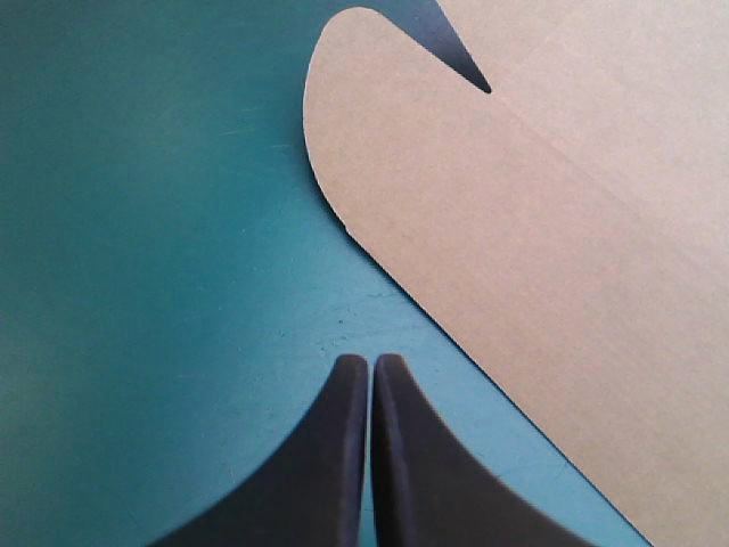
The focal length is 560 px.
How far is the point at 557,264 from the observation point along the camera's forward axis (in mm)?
279

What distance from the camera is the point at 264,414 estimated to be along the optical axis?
0.819ft

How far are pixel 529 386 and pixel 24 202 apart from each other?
0.884ft

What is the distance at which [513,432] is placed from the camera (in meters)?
0.246

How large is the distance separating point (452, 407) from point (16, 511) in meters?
0.188

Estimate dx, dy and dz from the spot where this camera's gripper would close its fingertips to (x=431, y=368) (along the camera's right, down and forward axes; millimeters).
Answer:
(30, 23, 134)

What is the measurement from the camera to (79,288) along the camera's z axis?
0.276 meters

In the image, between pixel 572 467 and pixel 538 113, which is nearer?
pixel 572 467

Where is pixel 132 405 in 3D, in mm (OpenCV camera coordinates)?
(-102, 70, 252)

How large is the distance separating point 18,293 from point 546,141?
11.10 inches

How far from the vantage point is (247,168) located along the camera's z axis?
12.07 inches

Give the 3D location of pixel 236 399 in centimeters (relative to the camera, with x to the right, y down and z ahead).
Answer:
(-5.7, 6.8, 25.3)

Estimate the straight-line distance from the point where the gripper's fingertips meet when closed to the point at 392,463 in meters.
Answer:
0.043

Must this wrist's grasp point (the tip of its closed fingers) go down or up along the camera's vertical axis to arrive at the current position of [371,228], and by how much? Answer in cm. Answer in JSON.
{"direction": "up", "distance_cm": 4.2}

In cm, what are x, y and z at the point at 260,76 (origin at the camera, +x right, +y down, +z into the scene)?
(-6.1, -10.1, 33.4)

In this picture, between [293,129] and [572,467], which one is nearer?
[572,467]

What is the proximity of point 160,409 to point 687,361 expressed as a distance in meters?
0.237

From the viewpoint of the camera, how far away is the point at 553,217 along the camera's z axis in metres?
0.291

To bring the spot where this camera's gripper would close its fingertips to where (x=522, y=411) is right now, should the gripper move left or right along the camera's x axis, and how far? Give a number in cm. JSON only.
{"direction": "right", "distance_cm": 6.9}

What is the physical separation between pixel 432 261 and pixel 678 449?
0.434ft

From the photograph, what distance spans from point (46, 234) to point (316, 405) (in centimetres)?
25.0

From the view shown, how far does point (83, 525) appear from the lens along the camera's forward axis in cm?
23.1

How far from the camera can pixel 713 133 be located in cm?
31.4

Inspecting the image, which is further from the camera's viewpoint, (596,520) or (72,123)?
(72,123)

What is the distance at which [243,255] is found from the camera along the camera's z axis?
0.284 m
